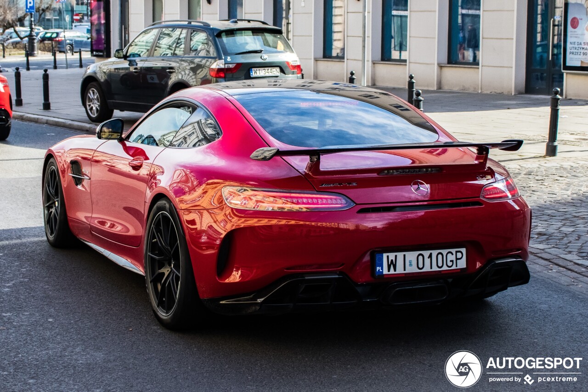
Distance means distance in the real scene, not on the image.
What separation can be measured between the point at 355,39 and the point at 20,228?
64.5 ft

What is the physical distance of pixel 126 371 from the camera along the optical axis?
4.34 m

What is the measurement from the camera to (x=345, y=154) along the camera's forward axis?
4.64 m

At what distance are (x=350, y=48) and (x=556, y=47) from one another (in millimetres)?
7407

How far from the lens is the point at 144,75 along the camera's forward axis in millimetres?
15375

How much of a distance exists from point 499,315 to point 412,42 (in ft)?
65.1

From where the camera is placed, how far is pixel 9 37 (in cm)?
5981

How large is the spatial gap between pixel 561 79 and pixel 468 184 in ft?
56.3

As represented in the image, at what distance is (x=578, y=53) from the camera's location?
19078 millimetres

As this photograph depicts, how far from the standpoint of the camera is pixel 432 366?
14.4 feet

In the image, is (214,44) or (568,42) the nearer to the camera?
(214,44)

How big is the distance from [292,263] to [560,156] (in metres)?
8.33

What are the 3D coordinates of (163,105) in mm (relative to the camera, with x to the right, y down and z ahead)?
(-873, -602, 5910)

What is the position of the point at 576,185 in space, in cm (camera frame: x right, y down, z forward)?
(313, -12, 981)

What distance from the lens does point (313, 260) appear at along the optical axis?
4.35 metres

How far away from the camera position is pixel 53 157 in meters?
7.03

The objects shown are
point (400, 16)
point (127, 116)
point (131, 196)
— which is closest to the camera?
point (131, 196)

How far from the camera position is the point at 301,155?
443 cm

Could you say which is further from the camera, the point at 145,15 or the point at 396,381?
the point at 145,15

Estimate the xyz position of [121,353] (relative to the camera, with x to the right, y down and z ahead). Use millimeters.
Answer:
(-898, 818, 4605)

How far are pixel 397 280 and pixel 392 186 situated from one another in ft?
1.56

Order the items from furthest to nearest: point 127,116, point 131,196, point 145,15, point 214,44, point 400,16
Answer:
point 145,15, point 400,16, point 127,116, point 214,44, point 131,196

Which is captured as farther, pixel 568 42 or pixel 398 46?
pixel 398 46
